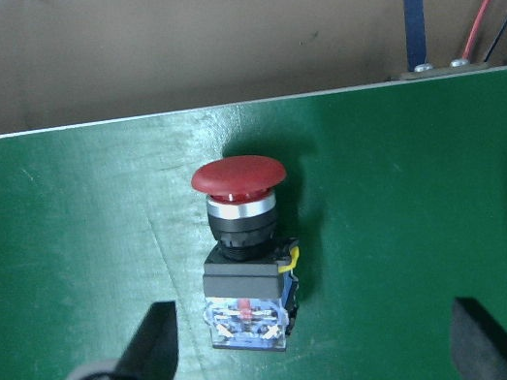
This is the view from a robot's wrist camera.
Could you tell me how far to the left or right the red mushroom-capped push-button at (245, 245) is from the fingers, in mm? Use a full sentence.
The TCP must translate sideways to align with the red mushroom-capped push-button at (245, 245), by 25mm left.

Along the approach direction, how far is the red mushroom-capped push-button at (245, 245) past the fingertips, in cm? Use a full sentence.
The axial distance from the jaws to the red mushroom-capped push-button at (245, 245) is 3.0cm.

